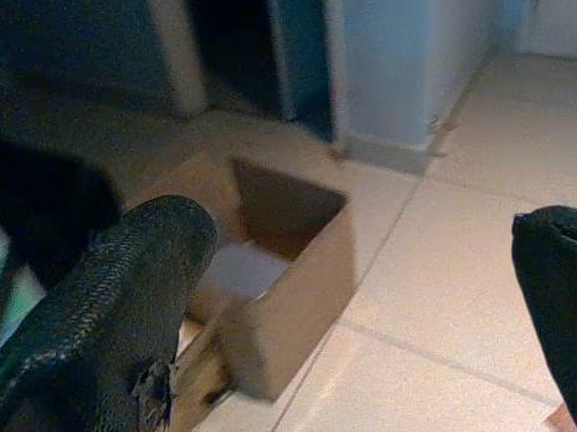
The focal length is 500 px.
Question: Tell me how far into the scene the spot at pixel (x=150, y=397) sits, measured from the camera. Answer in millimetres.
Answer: 78mm

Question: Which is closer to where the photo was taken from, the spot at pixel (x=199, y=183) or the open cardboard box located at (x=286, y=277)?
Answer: the open cardboard box located at (x=286, y=277)

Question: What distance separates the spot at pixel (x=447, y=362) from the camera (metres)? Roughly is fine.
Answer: 0.91m

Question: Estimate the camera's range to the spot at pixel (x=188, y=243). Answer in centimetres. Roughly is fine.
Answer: 9cm

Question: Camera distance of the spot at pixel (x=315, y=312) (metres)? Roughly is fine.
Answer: 0.92m

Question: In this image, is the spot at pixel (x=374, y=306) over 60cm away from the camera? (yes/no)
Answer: yes

